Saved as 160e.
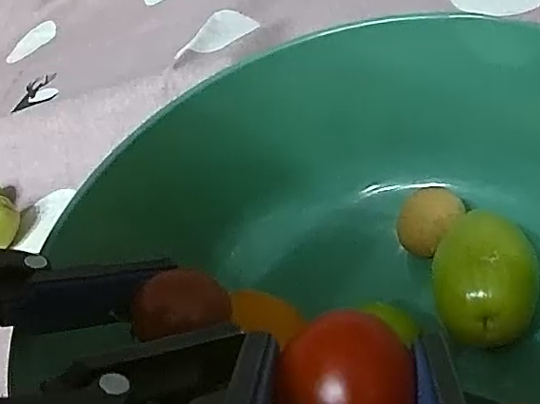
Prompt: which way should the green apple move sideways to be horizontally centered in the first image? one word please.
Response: left

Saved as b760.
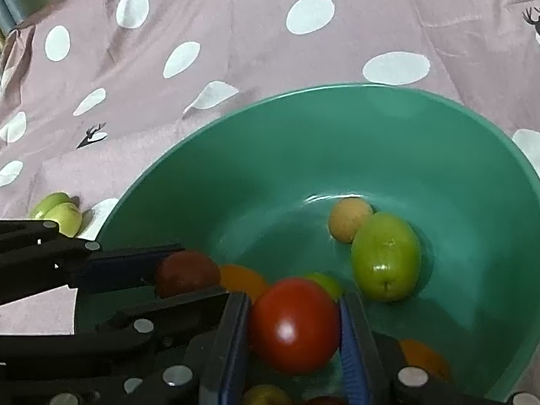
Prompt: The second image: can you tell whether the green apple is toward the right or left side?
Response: right

